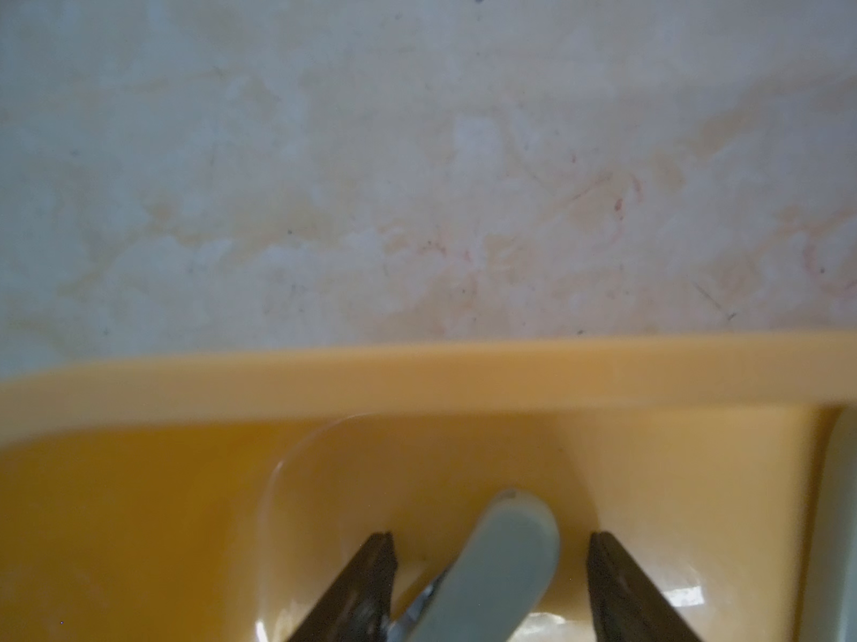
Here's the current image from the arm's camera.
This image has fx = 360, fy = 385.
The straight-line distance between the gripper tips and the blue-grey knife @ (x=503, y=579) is 16 millimetres.
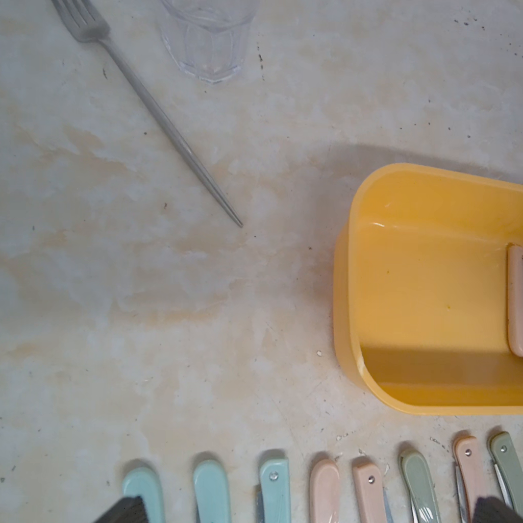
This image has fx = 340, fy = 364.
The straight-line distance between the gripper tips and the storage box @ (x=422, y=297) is 241 millimetres.
